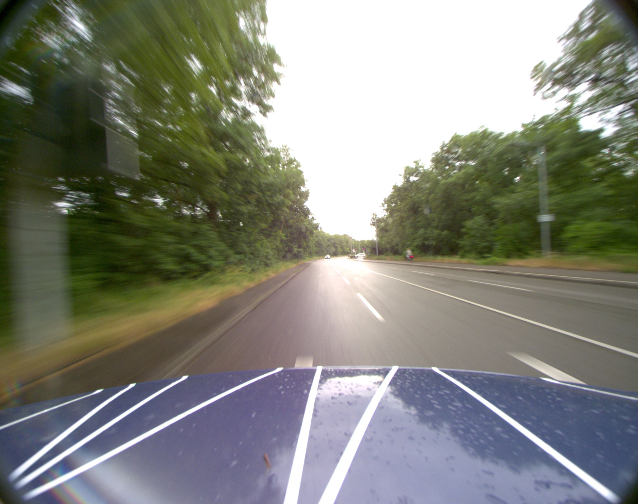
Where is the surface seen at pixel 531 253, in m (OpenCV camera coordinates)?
(15.88, -0.10, 16.83)

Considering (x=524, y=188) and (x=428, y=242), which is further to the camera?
(x=428, y=242)

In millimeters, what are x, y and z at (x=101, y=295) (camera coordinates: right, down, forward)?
(-6424, 1211, 6566)

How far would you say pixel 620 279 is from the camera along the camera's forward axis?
361 inches

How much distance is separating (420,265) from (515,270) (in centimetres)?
913

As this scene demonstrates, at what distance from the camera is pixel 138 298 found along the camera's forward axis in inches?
240

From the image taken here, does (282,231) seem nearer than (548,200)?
No

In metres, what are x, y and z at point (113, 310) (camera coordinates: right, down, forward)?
(-5.23, 1.41, 5.66)

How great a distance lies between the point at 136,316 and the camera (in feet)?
17.5

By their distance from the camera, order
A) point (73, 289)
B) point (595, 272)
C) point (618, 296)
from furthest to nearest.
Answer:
point (595, 272)
point (618, 296)
point (73, 289)

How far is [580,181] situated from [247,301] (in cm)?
2399

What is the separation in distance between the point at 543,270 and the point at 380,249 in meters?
38.3

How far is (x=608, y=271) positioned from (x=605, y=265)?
48 cm

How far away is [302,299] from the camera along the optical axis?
8.08m

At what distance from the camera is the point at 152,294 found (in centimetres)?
679

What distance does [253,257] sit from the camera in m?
14.6

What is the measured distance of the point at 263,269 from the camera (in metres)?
16.3

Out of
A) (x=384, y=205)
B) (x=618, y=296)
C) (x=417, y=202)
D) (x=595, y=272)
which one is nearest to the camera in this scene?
(x=618, y=296)

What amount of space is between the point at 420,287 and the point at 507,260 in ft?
45.3

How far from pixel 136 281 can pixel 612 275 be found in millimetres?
20440

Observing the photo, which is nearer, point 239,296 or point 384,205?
point 239,296

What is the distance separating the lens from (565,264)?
1242cm

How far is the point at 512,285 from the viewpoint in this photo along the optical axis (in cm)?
974
